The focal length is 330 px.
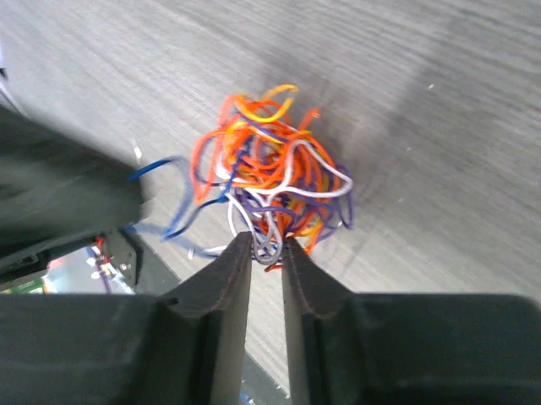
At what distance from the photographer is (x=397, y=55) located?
0.420 feet

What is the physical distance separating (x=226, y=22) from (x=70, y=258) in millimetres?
529

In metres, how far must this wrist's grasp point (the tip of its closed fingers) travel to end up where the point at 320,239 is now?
0.045

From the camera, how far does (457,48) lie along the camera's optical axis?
11.5 centimetres

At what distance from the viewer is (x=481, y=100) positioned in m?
0.116

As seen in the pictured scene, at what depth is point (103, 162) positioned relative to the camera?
0.100m

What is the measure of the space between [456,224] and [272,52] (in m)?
0.117

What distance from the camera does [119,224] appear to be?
0.110 meters

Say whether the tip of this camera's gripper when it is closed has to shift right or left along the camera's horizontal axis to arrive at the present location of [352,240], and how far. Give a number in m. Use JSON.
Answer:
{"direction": "right", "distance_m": 0.045}

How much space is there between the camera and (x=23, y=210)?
0.092 m

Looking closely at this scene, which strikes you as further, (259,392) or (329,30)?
(259,392)

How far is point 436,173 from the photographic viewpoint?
13.4cm

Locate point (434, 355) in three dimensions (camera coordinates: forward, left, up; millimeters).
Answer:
(31, -15, -15)

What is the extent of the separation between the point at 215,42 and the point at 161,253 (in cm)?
21.3

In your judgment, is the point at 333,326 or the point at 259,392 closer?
the point at 333,326

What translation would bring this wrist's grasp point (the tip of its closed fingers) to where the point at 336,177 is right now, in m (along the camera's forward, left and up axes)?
(0.009, -0.034, 0.030)

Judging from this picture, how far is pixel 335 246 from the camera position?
182mm

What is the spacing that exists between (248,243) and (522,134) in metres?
0.104

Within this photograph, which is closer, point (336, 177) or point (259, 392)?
point (336, 177)

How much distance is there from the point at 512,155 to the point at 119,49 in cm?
26.2

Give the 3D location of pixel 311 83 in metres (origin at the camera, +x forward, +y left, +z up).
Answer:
(0.156, -0.019, 0.056)

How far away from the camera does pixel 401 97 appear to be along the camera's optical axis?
0.434 feet

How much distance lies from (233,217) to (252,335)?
10.7 centimetres

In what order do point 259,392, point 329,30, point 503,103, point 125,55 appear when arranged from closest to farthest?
point 503,103
point 329,30
point 125,55
point 259,392

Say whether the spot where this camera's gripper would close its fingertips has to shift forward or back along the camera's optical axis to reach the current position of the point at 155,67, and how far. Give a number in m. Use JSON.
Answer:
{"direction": "forward", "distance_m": 0.080}

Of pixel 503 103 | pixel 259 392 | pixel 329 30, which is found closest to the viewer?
pixel 503 103

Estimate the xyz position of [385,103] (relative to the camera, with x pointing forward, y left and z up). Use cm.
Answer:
(13.8, -4.7, 4.1)
